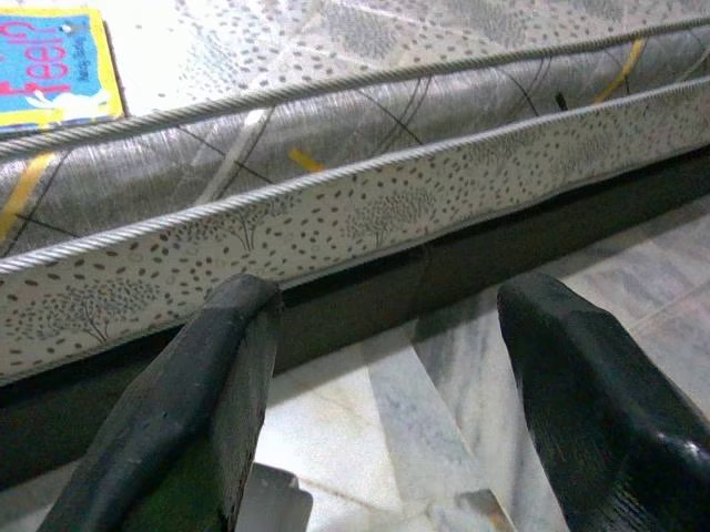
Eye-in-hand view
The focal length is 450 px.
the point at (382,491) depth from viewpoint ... 55.8 cm
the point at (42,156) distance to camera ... 28.3 cm
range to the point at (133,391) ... 6.2 cm
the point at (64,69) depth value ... 32.9 cm
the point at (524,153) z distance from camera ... 48.0 cm
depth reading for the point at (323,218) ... 40.6 cm
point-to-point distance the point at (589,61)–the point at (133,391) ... 52.2 cm
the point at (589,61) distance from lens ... 45.3 cm
